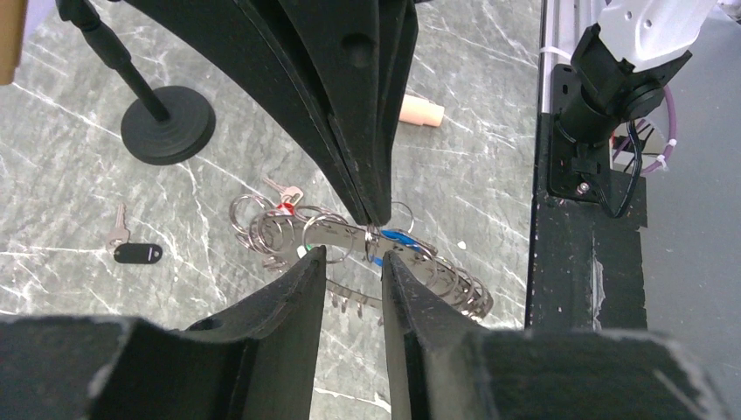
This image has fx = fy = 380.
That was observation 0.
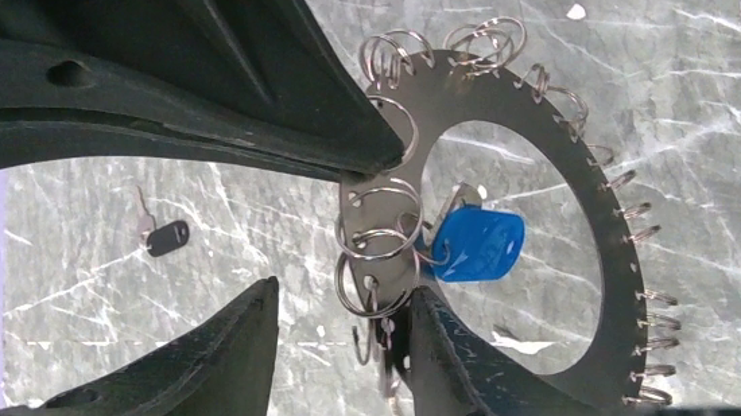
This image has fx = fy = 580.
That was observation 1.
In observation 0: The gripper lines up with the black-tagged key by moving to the left.
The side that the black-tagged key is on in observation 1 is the left.
